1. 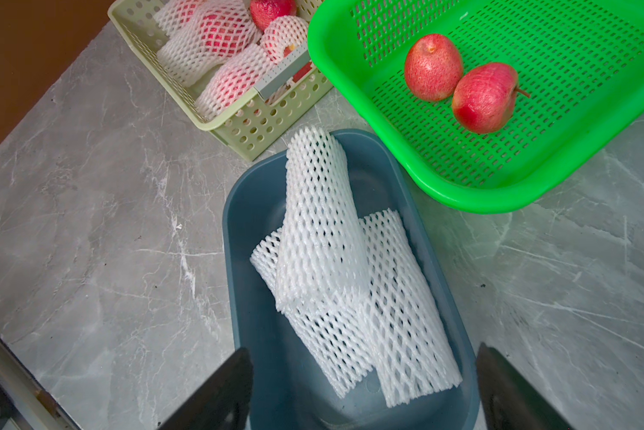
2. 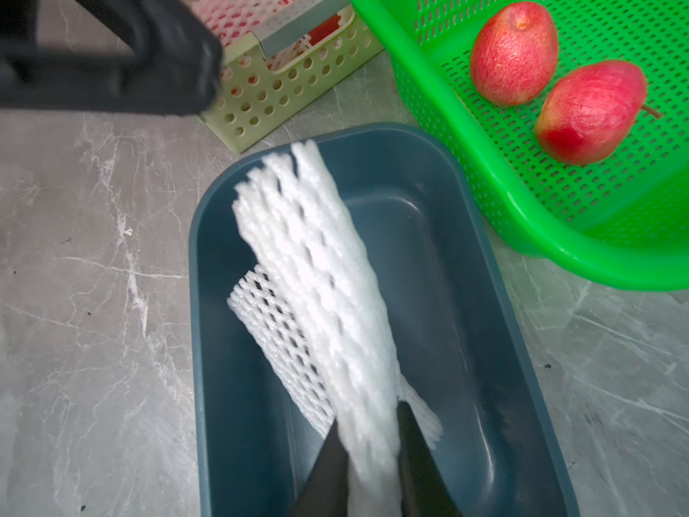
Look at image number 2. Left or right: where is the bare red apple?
Right.
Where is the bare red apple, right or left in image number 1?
Right.
